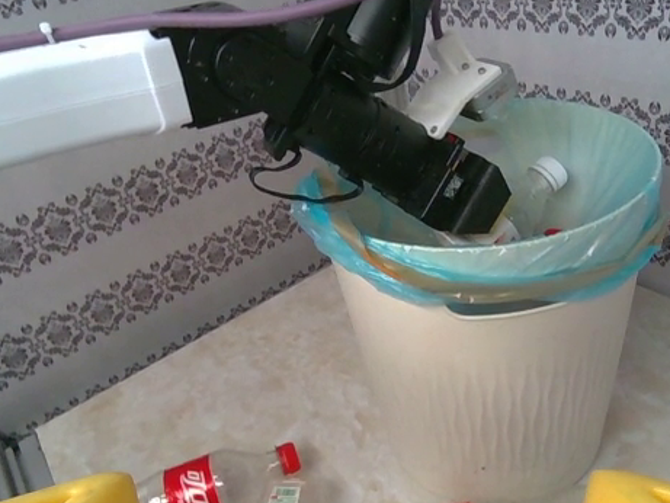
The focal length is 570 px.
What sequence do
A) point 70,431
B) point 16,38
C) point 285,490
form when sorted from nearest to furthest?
point 16,38 < point 285,490 < point 70,431

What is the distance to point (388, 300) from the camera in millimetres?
391

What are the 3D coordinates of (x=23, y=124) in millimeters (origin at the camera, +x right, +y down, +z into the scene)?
(-160, -65, 302)

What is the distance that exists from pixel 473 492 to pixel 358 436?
15.2cm

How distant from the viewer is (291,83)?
34.1cm

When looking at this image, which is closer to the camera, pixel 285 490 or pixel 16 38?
pixel 16 38

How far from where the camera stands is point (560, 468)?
476 mm

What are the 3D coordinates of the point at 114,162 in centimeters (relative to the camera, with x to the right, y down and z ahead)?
(-27.8, -11.2, 73.8)

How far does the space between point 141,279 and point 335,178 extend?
1.530 feet

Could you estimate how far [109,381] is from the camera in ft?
2.73

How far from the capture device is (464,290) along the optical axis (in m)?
0.35

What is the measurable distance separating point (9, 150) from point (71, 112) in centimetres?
3.7

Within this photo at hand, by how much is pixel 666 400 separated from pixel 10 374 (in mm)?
783

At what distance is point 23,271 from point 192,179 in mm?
242

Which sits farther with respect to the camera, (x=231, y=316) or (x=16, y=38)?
(x=231, y=316)

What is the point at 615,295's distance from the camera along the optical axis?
0.39 metres

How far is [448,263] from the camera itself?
345mm

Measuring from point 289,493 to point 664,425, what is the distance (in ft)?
1.23

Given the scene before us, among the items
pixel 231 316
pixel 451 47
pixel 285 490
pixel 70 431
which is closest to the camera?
pixel 451 47

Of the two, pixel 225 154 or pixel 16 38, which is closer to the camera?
pixel 16 38

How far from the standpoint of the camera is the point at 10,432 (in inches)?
30.19

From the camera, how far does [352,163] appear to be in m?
0.39

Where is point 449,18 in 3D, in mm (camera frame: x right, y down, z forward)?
(160, -323, 803)
